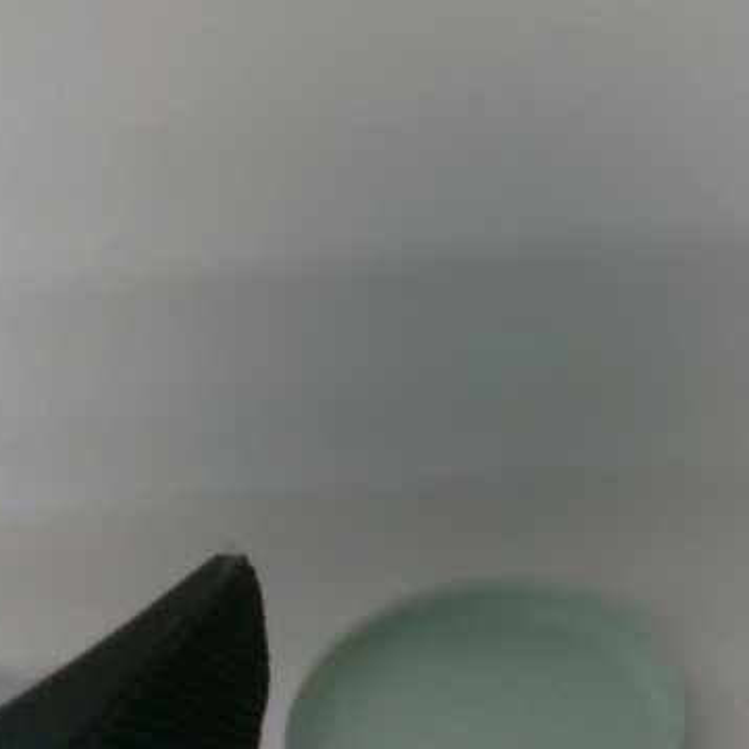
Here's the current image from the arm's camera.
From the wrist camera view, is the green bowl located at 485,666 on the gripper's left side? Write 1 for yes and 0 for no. 1
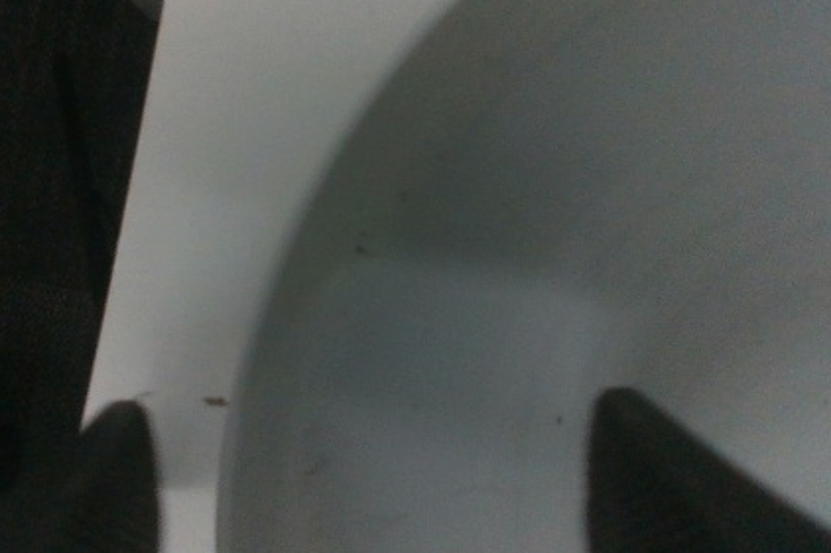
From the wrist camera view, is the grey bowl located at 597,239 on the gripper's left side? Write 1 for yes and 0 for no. 0
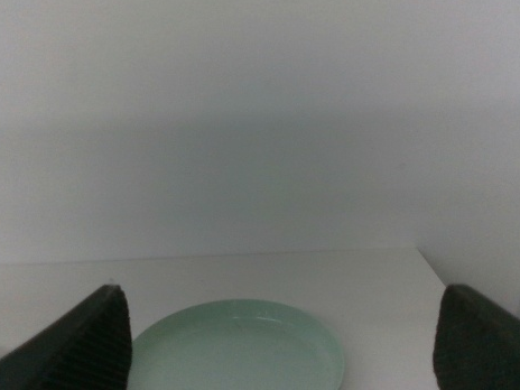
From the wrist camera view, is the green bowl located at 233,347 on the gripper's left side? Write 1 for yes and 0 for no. 1
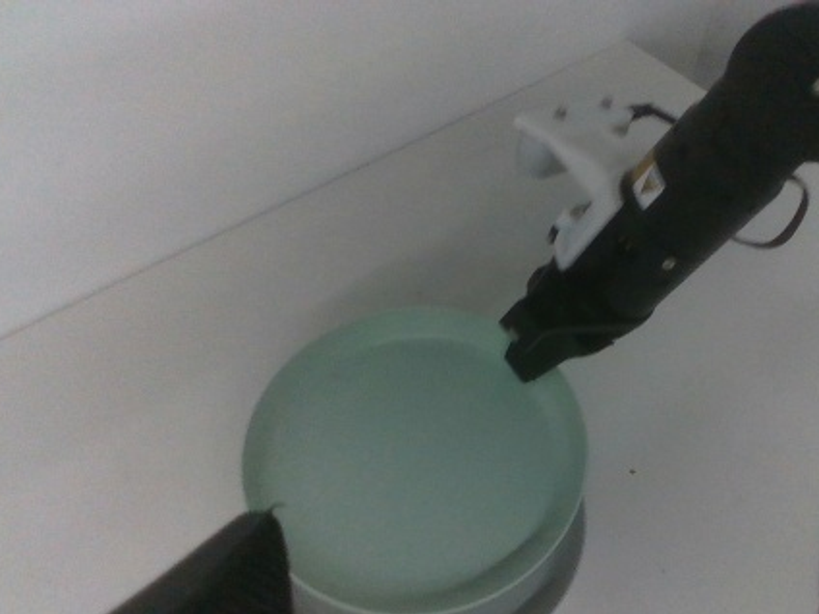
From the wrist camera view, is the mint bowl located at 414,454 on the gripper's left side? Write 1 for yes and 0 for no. 1
